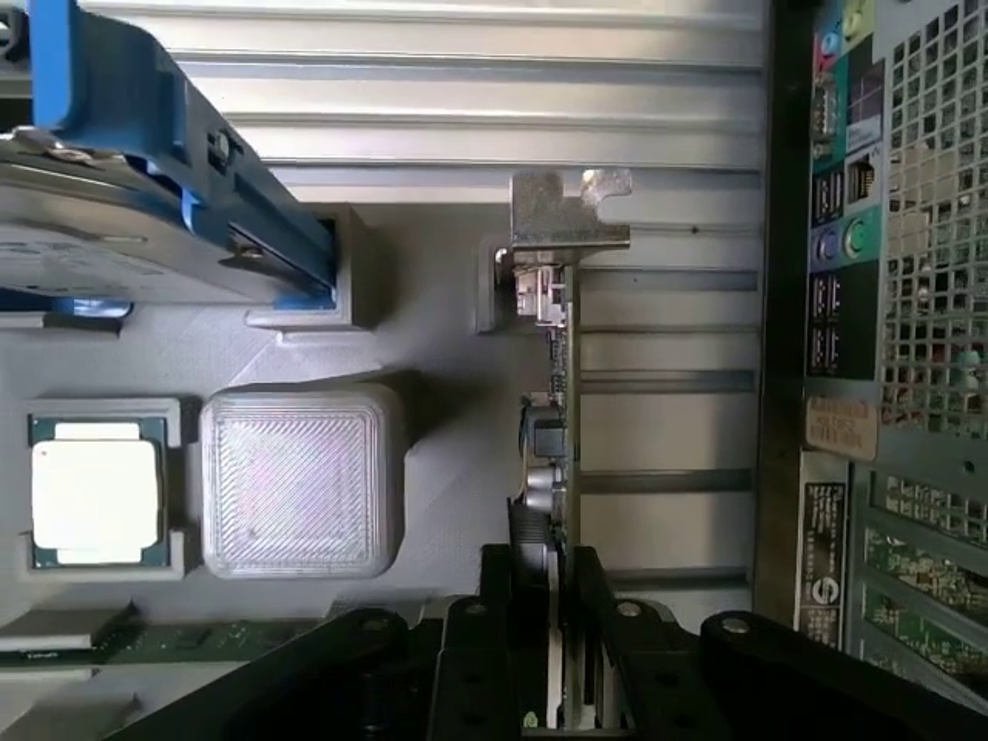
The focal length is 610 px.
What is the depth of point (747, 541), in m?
0.236
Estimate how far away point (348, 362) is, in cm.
22.3
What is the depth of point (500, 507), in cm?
22.8
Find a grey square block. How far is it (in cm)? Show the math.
Location: (301, 480)
Opposite edges: (203, 479), (403, 479)
Apparent size = 403 − 203 = 200 px
Real size ≈ 2.8 cm
Depth = focal length × real size / apparent size = 610 × 2.8 / 200 = 8.5 cm
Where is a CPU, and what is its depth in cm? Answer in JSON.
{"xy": [94, 491], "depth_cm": 20.6}
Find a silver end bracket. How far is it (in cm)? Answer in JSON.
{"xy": [565, 215], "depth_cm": 12.7}
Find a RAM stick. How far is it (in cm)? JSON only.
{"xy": [155, 642], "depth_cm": 21.3}
